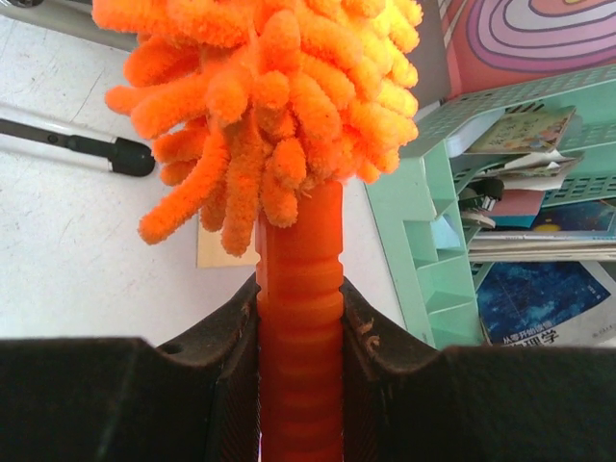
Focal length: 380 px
Is point (381,50) out past 5 cm from the camera?
yes
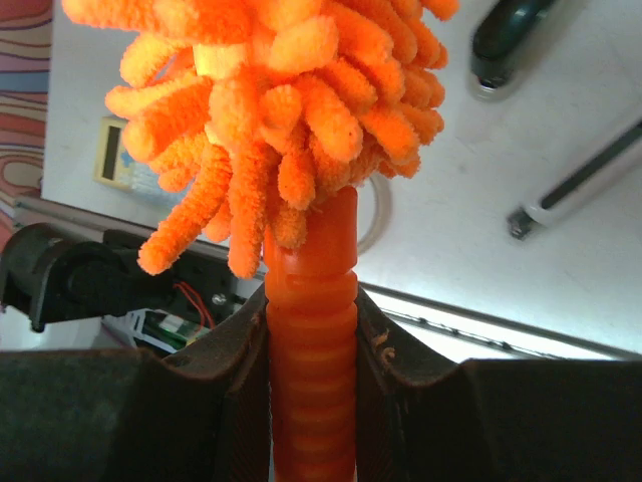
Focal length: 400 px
Is point (383,291) out past 60 cm from the camera?
no
